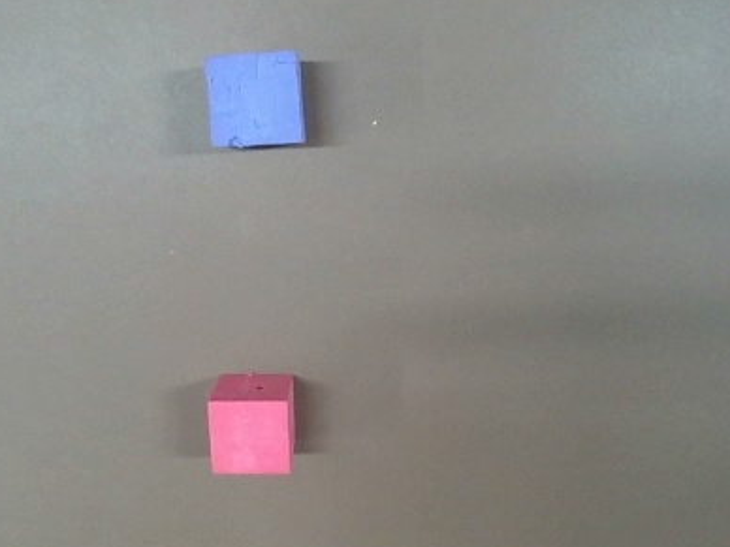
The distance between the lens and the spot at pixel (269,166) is 555mm.
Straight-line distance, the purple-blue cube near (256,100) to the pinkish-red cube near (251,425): 232mm.
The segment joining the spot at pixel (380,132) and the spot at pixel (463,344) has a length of 178mm.
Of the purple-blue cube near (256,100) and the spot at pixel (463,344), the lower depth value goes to the purple-blue cube near (256,100).
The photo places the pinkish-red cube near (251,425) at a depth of 533mm.
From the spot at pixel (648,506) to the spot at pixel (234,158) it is 447mm.
